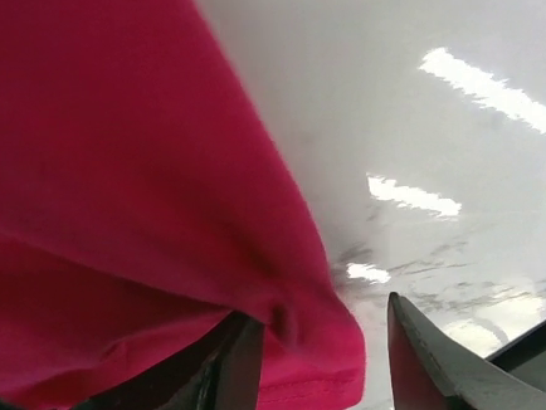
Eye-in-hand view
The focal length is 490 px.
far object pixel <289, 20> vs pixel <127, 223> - pixel <127, 223>
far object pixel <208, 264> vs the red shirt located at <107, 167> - pixel <208, 264>
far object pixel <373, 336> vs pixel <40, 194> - pixel <373, 336>
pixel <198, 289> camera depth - 124 millimeters
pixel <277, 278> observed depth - 129 millimeters
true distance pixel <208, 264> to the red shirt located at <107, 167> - 35 millimeters
